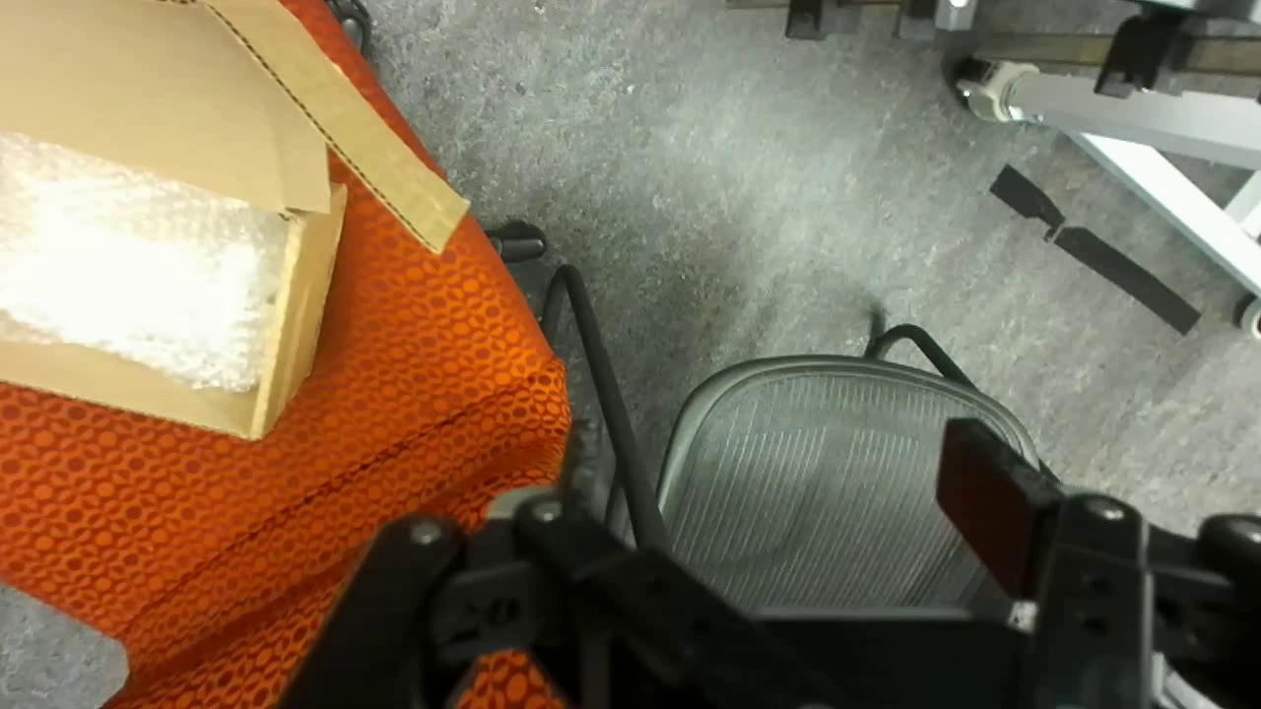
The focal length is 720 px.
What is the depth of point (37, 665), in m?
1.185
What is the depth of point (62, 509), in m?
0.583
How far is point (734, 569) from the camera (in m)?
0.829
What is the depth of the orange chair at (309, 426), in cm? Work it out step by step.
Physical size ≈ 47.1 cm
Opposite edges: (50, 603), (515, 287)
Apparent size = sqrt((515 - 50)^2 + (603 - 287)^2) = 562 px
Distance = focal length * physical size / apparent size = 720 * 47.1 / 562 = 60.3 cm
